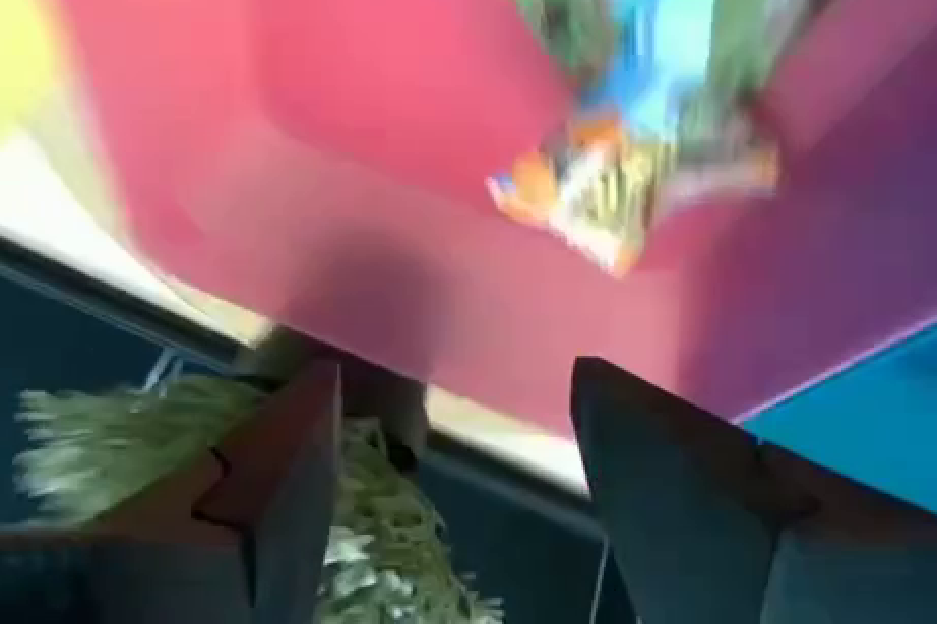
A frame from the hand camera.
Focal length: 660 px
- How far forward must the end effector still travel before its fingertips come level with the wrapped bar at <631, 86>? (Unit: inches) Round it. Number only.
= 2
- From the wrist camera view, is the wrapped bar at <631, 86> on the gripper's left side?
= No
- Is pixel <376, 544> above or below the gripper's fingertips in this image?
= Below
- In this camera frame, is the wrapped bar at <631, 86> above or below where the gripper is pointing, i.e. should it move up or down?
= up
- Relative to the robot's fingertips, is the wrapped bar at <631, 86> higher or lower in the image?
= Higher
